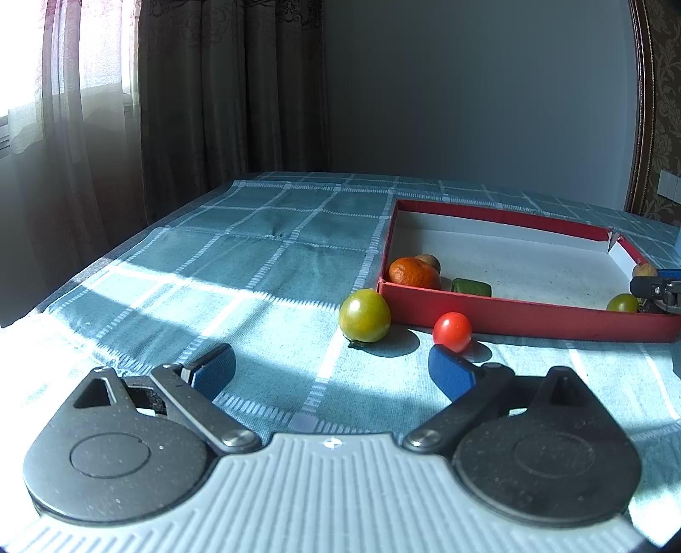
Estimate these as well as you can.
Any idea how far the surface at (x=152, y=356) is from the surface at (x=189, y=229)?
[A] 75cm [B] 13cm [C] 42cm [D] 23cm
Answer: D
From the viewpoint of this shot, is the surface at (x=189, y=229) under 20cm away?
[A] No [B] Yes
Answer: A
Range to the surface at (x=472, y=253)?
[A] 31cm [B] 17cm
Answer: A
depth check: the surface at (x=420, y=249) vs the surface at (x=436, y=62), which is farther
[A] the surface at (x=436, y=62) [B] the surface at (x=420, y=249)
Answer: A
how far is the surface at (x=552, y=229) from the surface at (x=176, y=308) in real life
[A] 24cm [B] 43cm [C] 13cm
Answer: B
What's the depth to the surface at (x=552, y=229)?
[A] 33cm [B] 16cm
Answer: A
